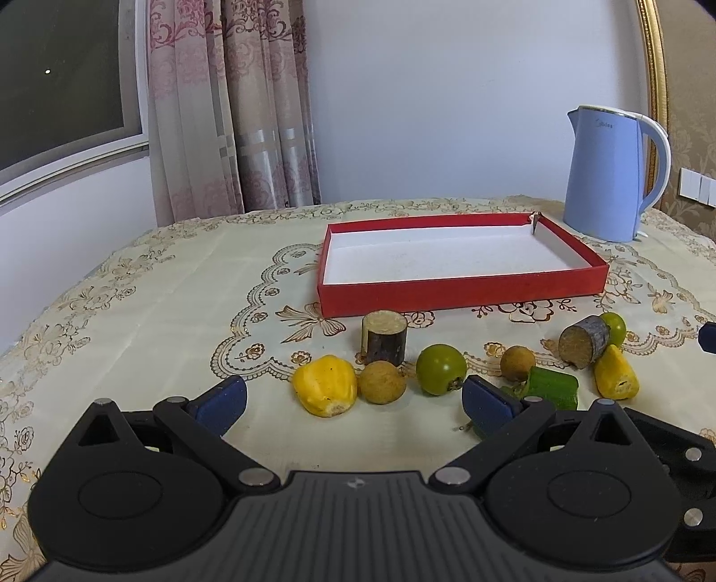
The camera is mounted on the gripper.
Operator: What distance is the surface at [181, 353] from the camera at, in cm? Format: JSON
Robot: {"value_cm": 28.3}
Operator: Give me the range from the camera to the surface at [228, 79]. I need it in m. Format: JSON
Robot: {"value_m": 0.776}
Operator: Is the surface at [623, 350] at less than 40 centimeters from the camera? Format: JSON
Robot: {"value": true}
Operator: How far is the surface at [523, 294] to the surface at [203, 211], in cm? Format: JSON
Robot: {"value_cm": 84.2}
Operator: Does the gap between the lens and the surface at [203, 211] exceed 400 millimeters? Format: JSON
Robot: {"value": true}
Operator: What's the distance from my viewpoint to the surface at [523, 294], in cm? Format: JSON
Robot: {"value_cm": 30.3}
